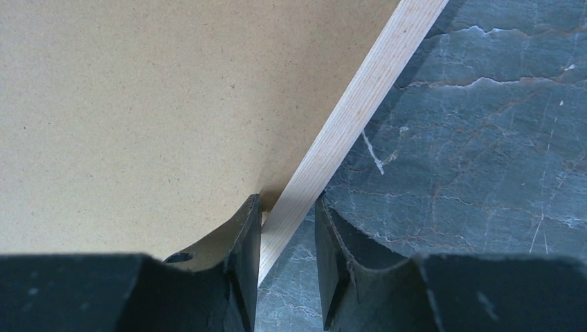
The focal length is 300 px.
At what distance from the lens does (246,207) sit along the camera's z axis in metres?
0.122

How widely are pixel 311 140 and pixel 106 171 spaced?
11.6 centimetres

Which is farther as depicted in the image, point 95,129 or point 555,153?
point 95,129

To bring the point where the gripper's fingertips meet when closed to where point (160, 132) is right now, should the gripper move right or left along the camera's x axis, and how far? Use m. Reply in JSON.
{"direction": "left", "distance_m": 0.067}

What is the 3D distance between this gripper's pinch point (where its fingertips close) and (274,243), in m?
0.024

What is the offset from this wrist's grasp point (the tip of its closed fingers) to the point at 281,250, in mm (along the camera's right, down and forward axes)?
(-4, 26, 6)

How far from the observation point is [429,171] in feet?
0.471

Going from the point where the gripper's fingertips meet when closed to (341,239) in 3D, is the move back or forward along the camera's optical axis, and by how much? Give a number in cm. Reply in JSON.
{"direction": "back", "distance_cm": 6.2}

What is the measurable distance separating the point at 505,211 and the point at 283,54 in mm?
128

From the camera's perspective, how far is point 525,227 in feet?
0.460

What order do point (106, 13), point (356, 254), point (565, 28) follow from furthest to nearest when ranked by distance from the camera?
1. point (106, 13)
2. point (565, 28)
3. point (356, 254)

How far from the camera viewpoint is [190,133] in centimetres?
15.3

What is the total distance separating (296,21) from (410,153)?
8.1 centimetres

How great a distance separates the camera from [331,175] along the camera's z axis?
14.1cm

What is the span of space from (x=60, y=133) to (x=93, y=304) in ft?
0.581

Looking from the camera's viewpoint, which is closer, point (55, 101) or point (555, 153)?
point (555, 153)

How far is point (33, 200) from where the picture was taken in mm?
181

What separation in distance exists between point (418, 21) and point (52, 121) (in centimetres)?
19.4

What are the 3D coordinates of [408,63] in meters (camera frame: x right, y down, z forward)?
(0.053, -0.047, 0.135)

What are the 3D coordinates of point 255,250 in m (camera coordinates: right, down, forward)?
(-0.013, 0.029, 0.103)

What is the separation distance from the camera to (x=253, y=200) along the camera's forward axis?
131 mm

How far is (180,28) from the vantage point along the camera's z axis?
142 mm

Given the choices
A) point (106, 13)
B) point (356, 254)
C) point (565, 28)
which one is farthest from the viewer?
point (106, 13)

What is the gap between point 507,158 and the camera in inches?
5.33

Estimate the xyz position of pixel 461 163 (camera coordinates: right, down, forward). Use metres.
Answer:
(0.080, -0.002, 0.140)

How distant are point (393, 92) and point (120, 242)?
17.4 centimetres

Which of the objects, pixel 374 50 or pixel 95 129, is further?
pixel 95 129
